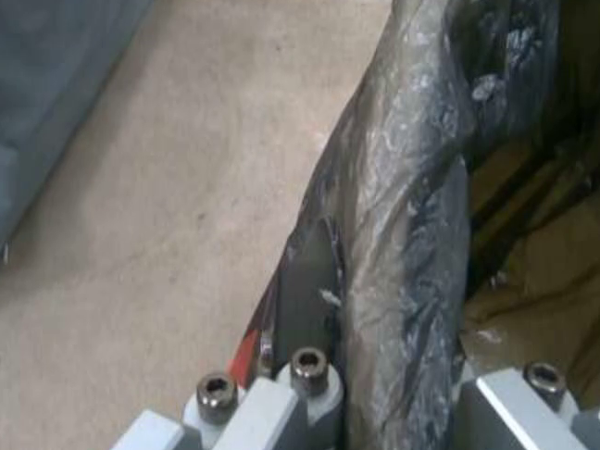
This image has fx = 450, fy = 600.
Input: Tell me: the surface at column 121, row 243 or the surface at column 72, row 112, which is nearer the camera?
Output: surface at column 121, row 243
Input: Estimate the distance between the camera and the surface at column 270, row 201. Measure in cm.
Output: 68
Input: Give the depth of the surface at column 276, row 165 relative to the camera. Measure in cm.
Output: 72
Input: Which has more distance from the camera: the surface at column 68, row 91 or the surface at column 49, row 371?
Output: surface at column 68, row 91
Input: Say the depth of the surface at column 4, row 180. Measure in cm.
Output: 47
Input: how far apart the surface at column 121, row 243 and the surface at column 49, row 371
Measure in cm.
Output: 16
